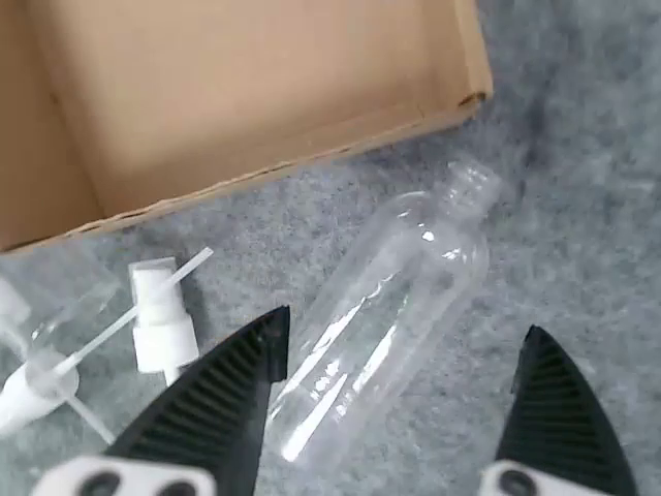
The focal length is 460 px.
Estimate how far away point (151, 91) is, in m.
0.191
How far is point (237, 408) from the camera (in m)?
0.096
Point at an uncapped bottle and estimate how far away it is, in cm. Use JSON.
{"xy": [392, 300], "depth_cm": 17.8}
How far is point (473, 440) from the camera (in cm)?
18.1
